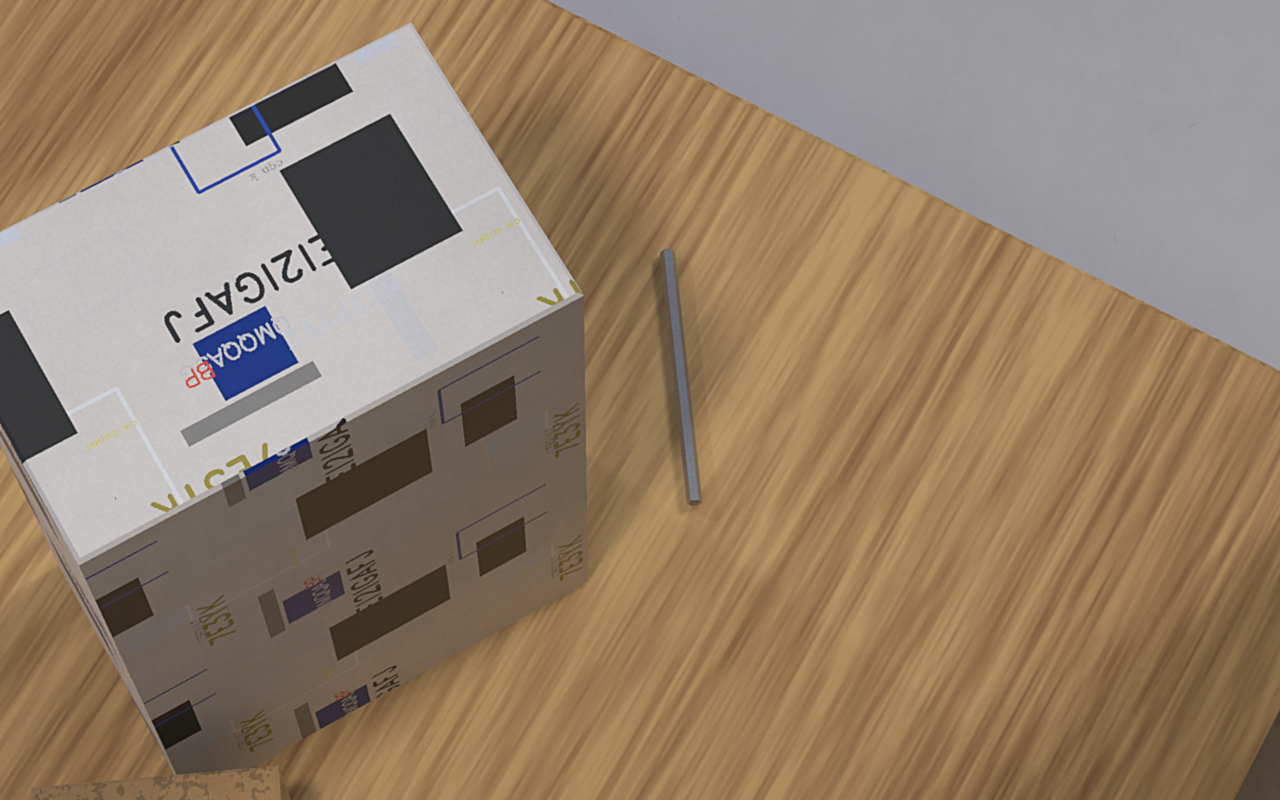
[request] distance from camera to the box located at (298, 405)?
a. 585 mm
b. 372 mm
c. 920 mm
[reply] a
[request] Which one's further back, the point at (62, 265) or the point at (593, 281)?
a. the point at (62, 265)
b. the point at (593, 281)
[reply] b
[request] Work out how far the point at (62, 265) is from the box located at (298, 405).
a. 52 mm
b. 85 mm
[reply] a
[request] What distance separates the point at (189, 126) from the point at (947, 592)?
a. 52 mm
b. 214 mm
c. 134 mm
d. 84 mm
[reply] b
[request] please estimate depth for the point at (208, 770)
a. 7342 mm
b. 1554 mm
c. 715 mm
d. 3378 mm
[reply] c
